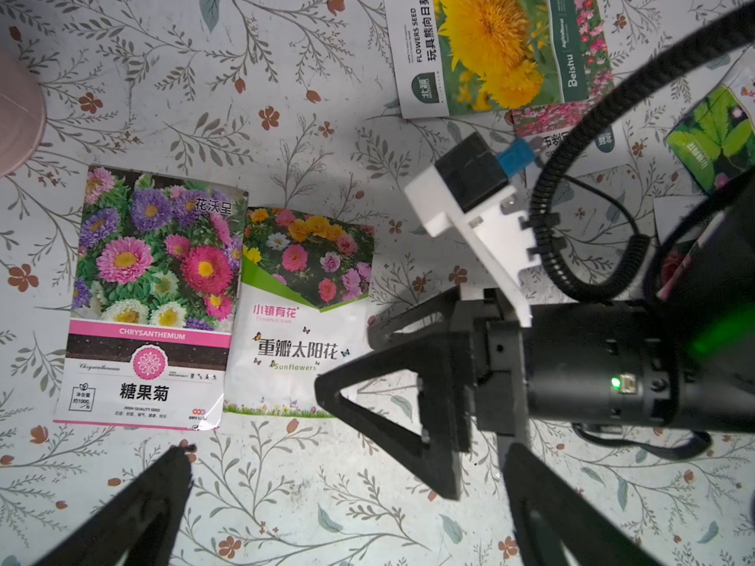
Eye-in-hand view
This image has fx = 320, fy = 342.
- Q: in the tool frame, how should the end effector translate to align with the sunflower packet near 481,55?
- Right by 12.4 cm / up by 12.9 cm.
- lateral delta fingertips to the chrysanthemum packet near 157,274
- Left by 13.7 cm.
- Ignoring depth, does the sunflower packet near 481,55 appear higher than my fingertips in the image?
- Yes.
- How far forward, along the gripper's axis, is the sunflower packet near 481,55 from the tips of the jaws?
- Approx. 27.1 cm.
